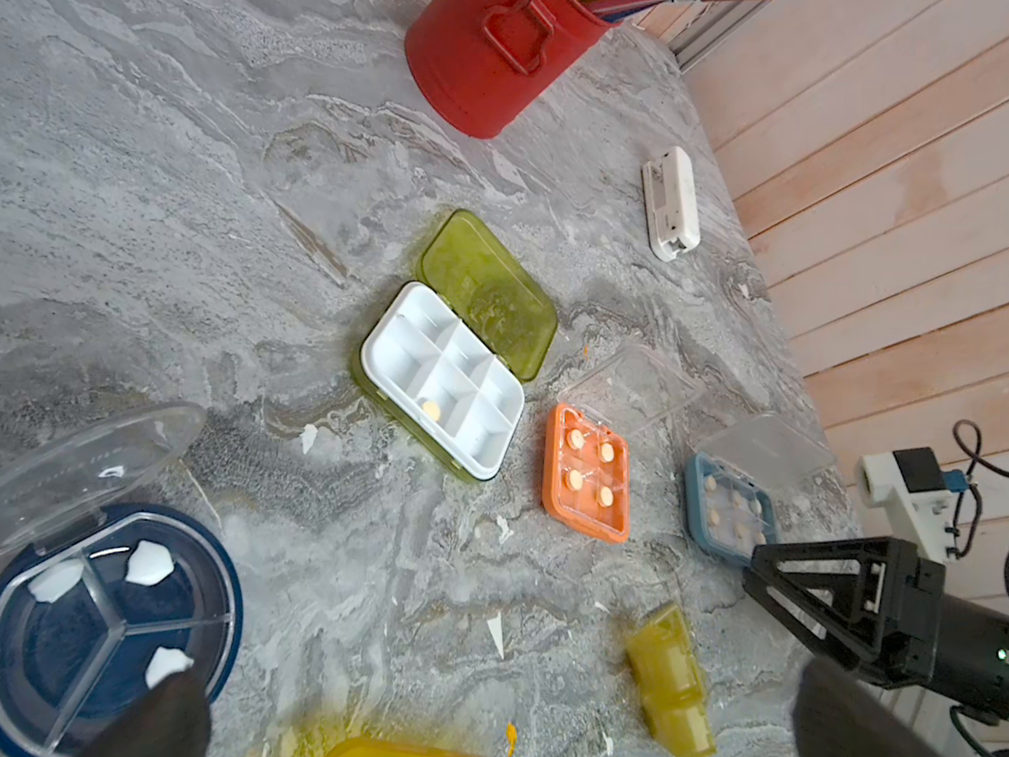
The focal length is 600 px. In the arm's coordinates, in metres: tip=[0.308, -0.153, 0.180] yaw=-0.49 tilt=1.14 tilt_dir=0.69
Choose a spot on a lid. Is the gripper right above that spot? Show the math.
Lid: at (469, 266)
Where the gripper would land: (189, 706)
Offset right in the image ≈ 0.106 m
Offset up in the image ≈ 0.223 m
Image right, in the arm's axes = (cos(yaw), sin(yaw)) = (cos(-0.49), sin(-0.49)) = (0.882, -0.471)
Image up, in the arm's axes = (-sin(yaw), cos(yaw)) = (0.471, 0.882)
Move = offset right × image right + offset up × image up = 0.106 × (0.882, -0.471) + 0.223 × (0.471, 0.882) = (0.199, 0.147) m
New position = tip + move = (0.308, -0.153) + (0.199, 0.147) = (0.507, -0.006) m
Distance to move = √(0.199² + 0.147²) = 0.247 m
Lined up (within 0.02 m)? 0.247 ≥ 0.02, so no
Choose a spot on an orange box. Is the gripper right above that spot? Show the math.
Orange box: at (576, 505)
Where the gripper would land: (189, 706)
Offset right in the image ≈ 0.184 m
Offset up in the image ≈ 0.097 m
Image right, in the arm's axes = (cos(yaw), sin(yaw)) = (cos(-0.49), sin(-0.49)) = (0.882, -0.471)
Image up, in the arm's axes = (-sin(yaw), cos(yaw)) = (0.471, 0.882)
Move = offset right × image right + offset up × image up = 0.184 × (0.882, -0.471) + 0.097 × (0.471, 0.882) = (0.208, -0.001) m
New position = tip + move = (0.308, -0.153) + (0.208, -0.001) = (0.516, -0.154) m
Distance to move = √(0.208² + (-0.001)²) = 0.208 m
Lined up (within 0.02 m)? 0.208 ≥ 0.02, so no
